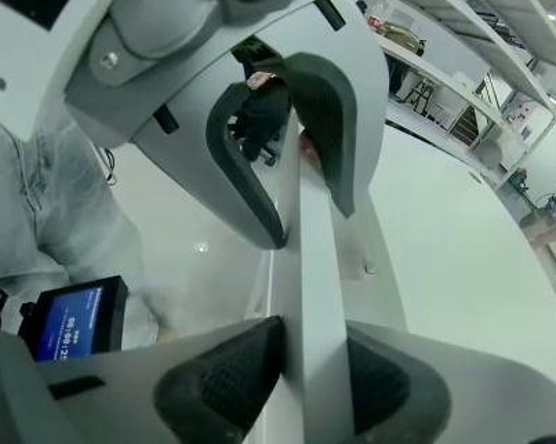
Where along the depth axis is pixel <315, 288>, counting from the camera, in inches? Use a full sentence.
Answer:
The depth of pixel <315, 288> is 3 in.
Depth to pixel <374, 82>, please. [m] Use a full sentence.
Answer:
Pixel <374, 82> is at a depth of 0.09 m.
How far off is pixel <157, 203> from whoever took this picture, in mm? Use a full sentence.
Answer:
The camera sees pixel <157, 203> at a depth of 1119 mm.
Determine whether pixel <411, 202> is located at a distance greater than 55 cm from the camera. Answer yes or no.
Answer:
No
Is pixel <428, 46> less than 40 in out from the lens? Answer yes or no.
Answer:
No
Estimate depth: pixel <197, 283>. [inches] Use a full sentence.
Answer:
The estimated depth of pixel <197, 283> from the camera is 36 in.
